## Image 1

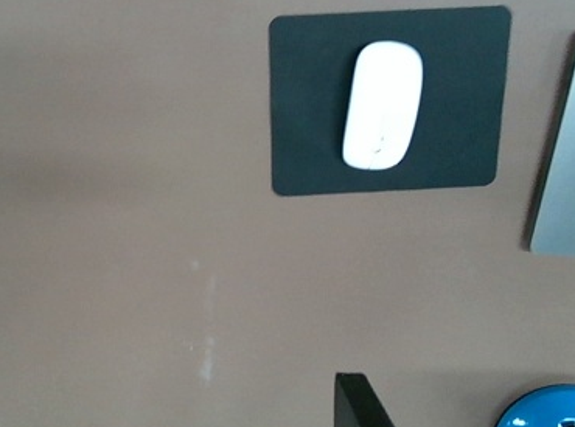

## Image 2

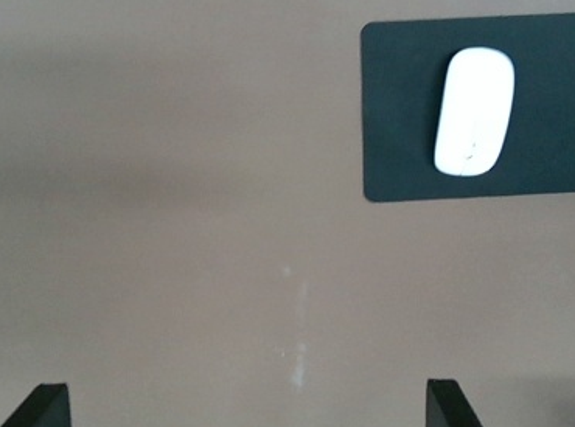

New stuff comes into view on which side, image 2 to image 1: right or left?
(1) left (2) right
2
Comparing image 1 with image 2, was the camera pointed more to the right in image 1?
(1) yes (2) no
1
